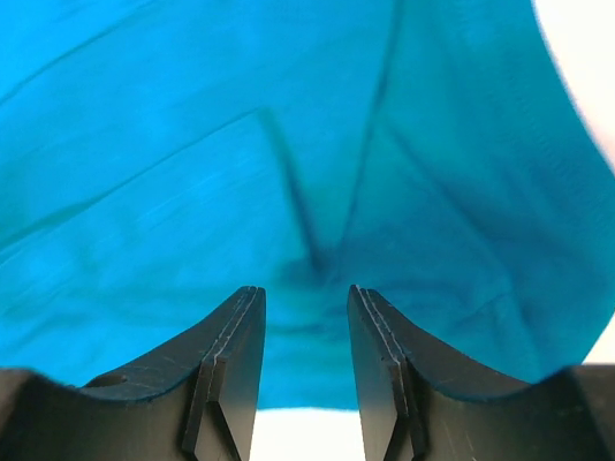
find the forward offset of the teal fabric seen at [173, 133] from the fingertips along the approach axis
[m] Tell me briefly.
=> The teal fabric is 0.061 m ahead.
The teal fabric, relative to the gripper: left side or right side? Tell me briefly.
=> Left, I think.
